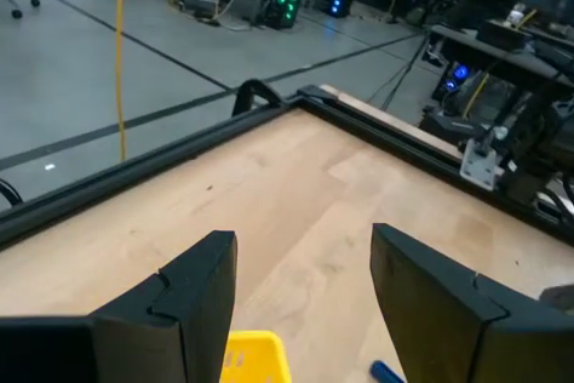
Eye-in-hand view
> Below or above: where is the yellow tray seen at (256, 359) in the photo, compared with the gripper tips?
In the photo, the yellow tray seen at (256, 359) is below the gripper tips.
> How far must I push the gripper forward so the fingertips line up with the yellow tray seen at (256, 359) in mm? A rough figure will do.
73 mm.
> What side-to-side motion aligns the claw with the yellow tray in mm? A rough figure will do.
Something like 16 mm to the left.
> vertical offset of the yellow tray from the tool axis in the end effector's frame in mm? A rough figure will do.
120 mm down in the wrist view.
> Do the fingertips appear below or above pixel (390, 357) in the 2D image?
In the 2D image, the fingertips are above pixel (390, 357).
